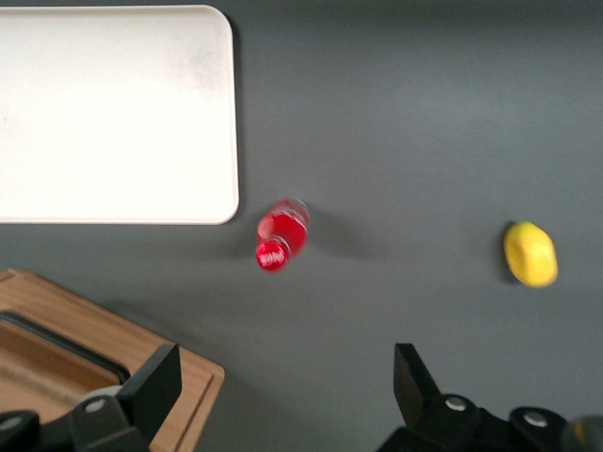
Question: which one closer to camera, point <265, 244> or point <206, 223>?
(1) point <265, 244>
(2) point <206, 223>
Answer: (1) point <265, 244>

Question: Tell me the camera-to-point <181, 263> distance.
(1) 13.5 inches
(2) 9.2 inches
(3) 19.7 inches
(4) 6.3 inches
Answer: (3) 19.7 inches

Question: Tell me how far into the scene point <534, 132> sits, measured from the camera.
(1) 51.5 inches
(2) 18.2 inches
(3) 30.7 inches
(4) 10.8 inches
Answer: (2) 18.2 inches

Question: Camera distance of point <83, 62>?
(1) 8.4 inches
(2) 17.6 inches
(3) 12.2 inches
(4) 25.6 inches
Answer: (2) 17.6 inches

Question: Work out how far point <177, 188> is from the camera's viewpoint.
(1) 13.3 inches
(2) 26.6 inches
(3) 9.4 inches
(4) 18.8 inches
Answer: (4) 18.8 inches

